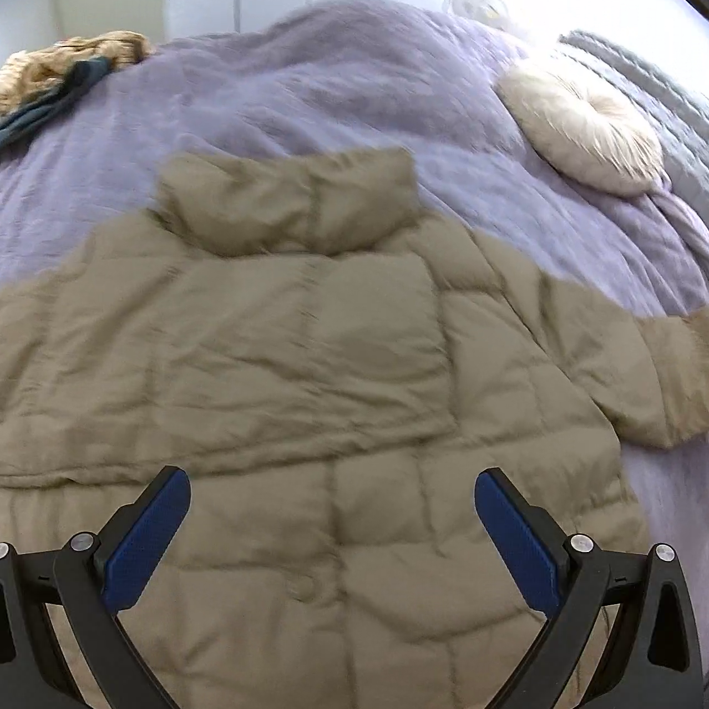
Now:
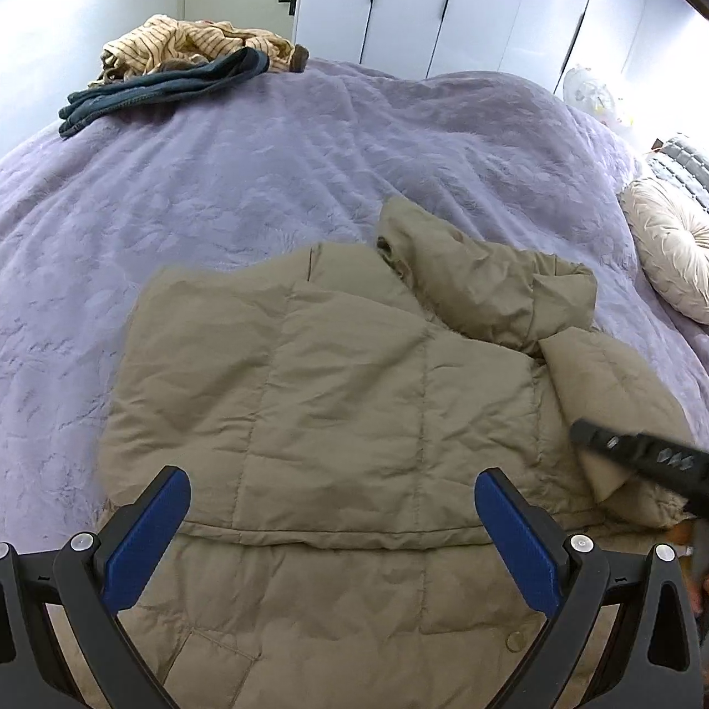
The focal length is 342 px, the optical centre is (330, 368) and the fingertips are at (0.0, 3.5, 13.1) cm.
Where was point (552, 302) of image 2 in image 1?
[341, 194]
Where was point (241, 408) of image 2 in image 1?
[30, 381]
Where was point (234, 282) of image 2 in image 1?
[27, 284]
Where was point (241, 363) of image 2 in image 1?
[27, 346]
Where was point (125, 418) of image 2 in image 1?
out of view
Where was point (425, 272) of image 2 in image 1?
[186, 212]
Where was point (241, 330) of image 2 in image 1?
[27, 321]
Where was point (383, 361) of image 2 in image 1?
[117, 310]
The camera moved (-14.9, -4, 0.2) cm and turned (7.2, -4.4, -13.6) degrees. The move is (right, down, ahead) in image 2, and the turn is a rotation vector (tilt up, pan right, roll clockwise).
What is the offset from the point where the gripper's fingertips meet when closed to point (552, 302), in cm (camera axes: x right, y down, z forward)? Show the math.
Same point in image 1: (341, 194)
Lens distortion: too large to triangulate
Depth ≈ 26.6 cm
Right of the camera ≈ 20.7 cm
Down from the camera ≈ -6.2 cm
Offset = (right, down, depth) − fingertips = (20.7, -6.2, 26.6) − (0.0, 3.5, 13.1) = (20.7, -9.7, 13.5) cm
Would closing now pinch that exact spot? no
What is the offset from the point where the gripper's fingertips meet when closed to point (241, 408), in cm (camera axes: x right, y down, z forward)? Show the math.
Same point in image 1: (30, 381)
Lens distortion: too large to triangulate
Depth ≈ 18.4 cm
Right of the camera = (x − centre x) × depth ÷ focal length = (241 − 330) × 18.4 ÷ 342 = -4.8 cm
Down from the camera = (y − centre y) × depth ÷ focal length = (408 − 368) × 18.4 ÷ 342 = 2.2 cm
Offset = (right, down, depth) − fingertips = (-4.8, 2.2, 18.4) − (0.0, 3.5, 13.1) = (-4.8, -1.3, 5.3) cm
Would closing now pinch that exact spot? no
